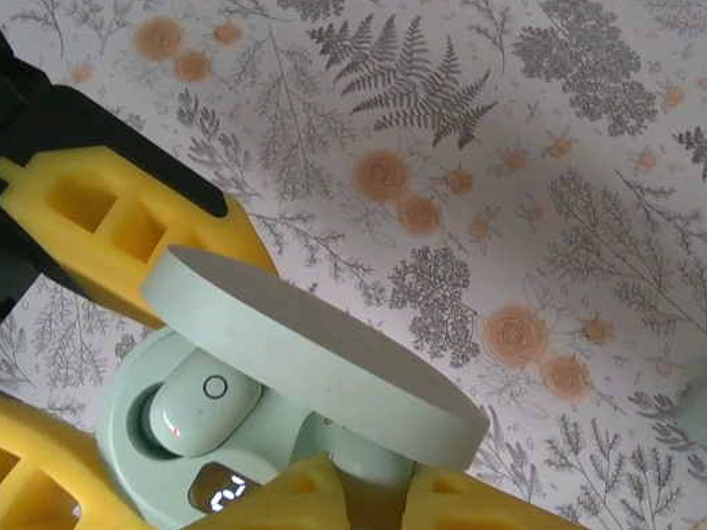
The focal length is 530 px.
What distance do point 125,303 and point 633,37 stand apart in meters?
0.44

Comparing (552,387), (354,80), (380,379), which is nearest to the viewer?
(380,379)

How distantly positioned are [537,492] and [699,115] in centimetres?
29.8

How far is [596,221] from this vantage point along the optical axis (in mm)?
368

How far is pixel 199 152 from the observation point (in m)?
0.40

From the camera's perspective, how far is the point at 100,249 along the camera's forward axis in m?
0.10

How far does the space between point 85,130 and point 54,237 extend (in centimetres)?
2.0

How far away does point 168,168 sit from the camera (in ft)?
0.34

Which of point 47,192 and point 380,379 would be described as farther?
point 47,192

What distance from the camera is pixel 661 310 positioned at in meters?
0.35

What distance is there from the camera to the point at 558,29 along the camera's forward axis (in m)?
0.41

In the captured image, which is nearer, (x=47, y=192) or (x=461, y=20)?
(x=47, y=192)

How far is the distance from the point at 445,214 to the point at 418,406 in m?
0.32

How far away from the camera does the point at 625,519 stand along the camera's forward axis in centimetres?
31.3

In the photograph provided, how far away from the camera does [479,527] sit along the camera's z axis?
0.228 ft

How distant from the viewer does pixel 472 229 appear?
1.220ft

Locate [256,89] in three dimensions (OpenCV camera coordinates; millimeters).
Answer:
(-75, -135, 415)

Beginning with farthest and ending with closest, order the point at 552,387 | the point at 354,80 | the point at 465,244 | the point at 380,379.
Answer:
the point at 354,80 → the point at 465,244 → the point at 552,387 → the point at 380,379

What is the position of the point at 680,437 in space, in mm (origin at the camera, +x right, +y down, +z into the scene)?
(209, 110, 324)

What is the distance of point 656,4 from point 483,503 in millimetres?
473

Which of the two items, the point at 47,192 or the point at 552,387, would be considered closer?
the point at 47,192

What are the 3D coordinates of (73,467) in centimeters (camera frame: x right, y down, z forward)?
(-4.7, 3.4, 8.8)

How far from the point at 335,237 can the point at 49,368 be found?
0.22m
